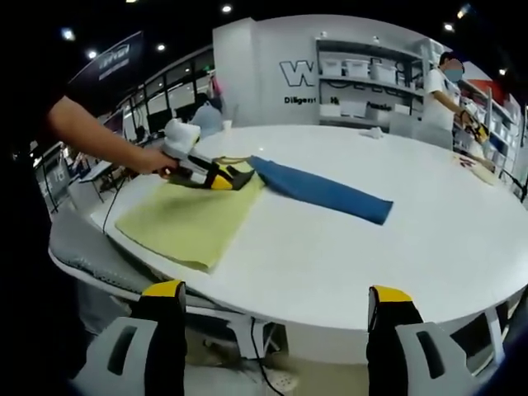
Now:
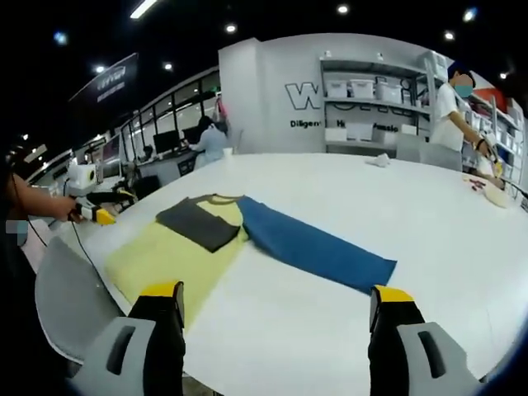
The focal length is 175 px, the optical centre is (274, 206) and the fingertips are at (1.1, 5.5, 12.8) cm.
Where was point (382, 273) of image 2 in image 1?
[381, 208]
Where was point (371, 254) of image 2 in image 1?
[371, 196]
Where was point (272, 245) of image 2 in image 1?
[290, 188]
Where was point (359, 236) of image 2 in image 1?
[360, 186]
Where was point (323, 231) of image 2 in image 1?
[329, 179]
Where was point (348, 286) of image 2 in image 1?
[355, 216]
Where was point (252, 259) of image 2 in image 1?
[271, 200]
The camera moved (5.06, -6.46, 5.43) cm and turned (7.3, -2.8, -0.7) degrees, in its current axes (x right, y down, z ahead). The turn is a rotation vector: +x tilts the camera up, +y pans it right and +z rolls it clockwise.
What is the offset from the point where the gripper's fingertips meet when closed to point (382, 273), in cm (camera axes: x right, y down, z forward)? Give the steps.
In image 1: (381, 208)
Lens distortion: too large to triangulate
Depth by eye ≈ 23.4 cm
Right of the camera ≈ 17.8 cm
Down from the camera ≈ 11.1 cm
From the fingertips = (right, down, depth) - fingertips = (17.8, 11.1, 23.4) - (1.1, 5.5, 12.8) = (16.7, 5.6, 10.6) cm
Between the fingers? no
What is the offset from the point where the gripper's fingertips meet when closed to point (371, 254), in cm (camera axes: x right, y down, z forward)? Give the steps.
In image 1: (371, 196)
Lens distortion: too large to triangulate
Depth by eye ≈ 27.7 cm
Right of the camera ≈ 17.9 cm
Down from the camera ≈ 8.9 cm
From the fingertips = (right, down, depth) - fingertips = (17.9, 8.9, 27.7) - (1.1, 5.5, 12.8) = (16.8, 3.4, 14.9) cm
Between the fingers? no
